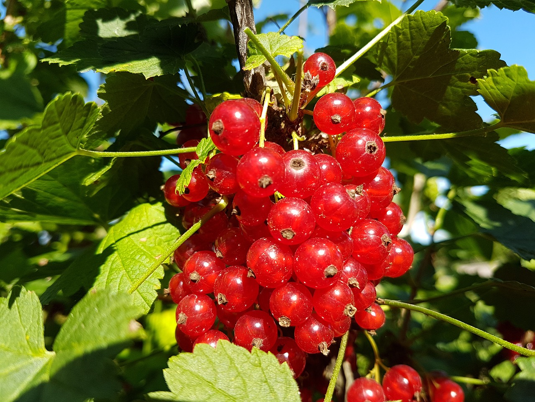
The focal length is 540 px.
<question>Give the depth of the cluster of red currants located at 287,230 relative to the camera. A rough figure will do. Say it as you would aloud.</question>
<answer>Ninety-seven millimetres</answer>
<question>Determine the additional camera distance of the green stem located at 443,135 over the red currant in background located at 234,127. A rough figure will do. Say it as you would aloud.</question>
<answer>Twenty-five millimetres</answer>
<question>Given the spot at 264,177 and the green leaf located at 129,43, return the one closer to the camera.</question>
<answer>The spot at 264,177</answer>
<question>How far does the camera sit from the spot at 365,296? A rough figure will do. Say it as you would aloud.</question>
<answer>One hundred eight millimetres</answer>
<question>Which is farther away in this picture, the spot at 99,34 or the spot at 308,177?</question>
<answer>The spot at 99,34</answer>
